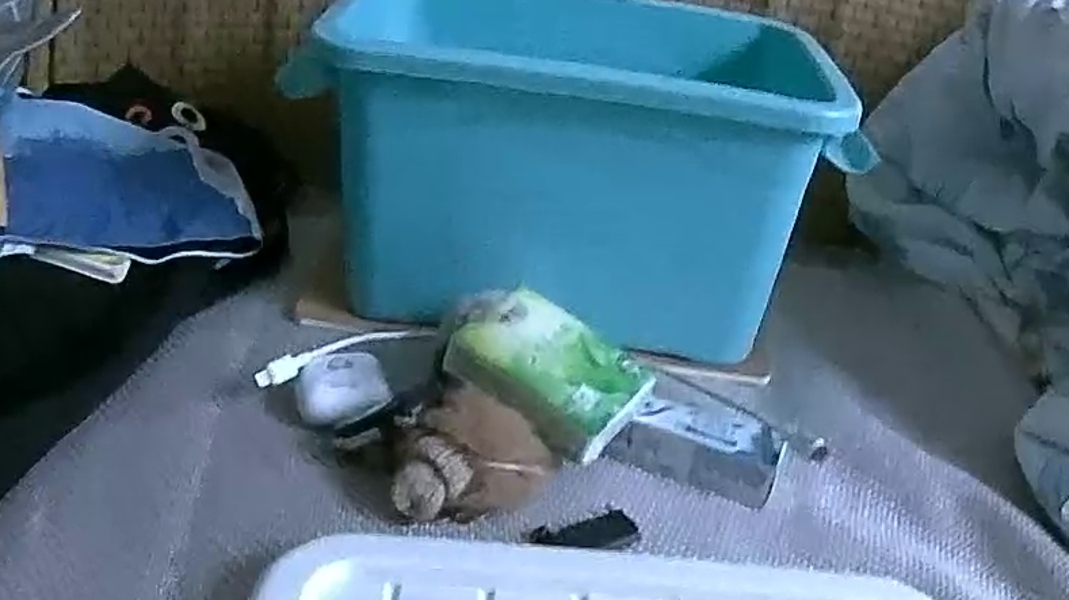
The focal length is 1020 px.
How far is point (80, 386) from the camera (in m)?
0.417
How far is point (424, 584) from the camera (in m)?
0.354
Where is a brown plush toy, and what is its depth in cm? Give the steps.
Location: (466, 458)
Edges: (405, 518), (522, 415)
Size in the image = √((522 − 405)² + (518 − 415)²) = 156 px
Actual size ≈ 6.2 cm
Depth = focal length × actual size / size in the image = 1020 × 6.2 / 156 = 40.5 cm
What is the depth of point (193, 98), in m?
0.661
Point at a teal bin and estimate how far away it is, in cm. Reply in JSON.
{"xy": [617, 153], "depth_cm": 45.5}
